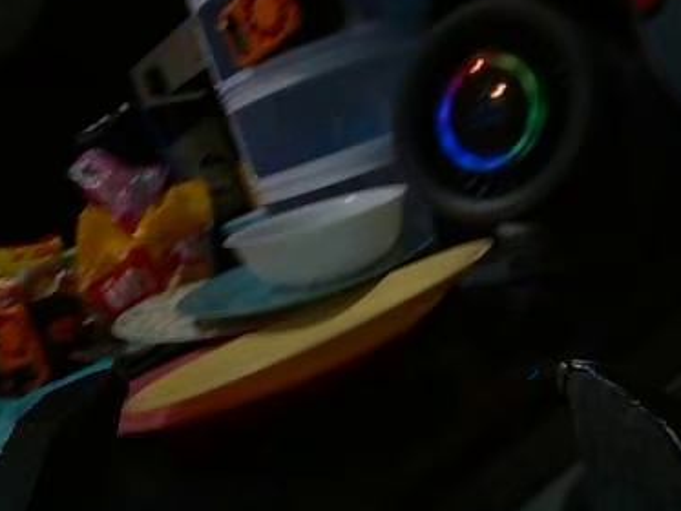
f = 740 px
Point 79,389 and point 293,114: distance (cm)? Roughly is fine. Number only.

56

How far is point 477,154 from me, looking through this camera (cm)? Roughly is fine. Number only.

49

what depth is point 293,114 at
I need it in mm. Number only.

637

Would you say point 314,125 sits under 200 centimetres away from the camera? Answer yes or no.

yes

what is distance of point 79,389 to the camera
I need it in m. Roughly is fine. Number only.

0.10

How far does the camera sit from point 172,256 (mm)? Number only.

764

